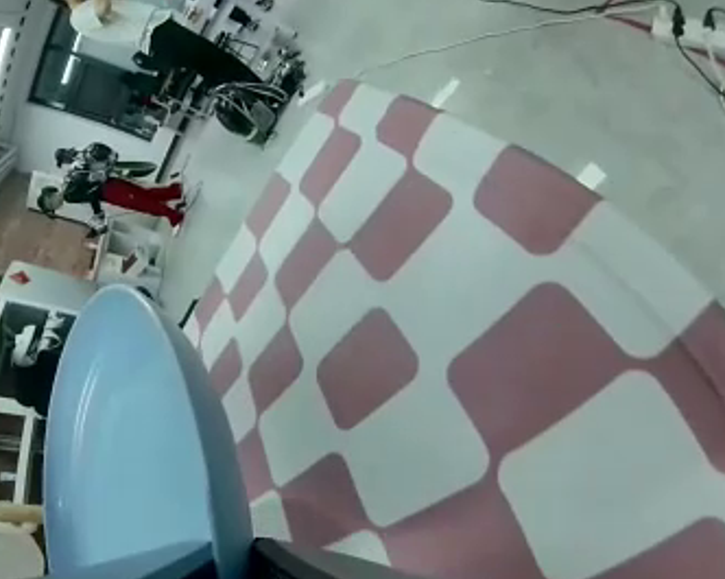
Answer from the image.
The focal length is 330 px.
Question: Does the surface at (525, 199) appear deeper in the image than the surface at (267, 376)?
Answer: no

Question: What's the camera's distance to the surface at (228, 234) in metres?
Answer: 2.17 m

Question: Length of the straight line joining the surface at (525, 199) and the surface at (228, 234) in metres?
Answer: 2.22 m

Question: depth check: the surface at (195, 278) vs the surface at (284, 77), which is farther
Answer: the surface at (195, 278)

Question: What's the camera's distance to the surface at (92, 119) in metres?
Answer: 3.88 m

Question: depth from camera for the surface at (271, 134)
I need it in metres.
Answer: 2.12 m

Question: Quick check: how far is the surface at (271, 134) from the surface at (284, 77) in metres?
Answer: 0.38 m

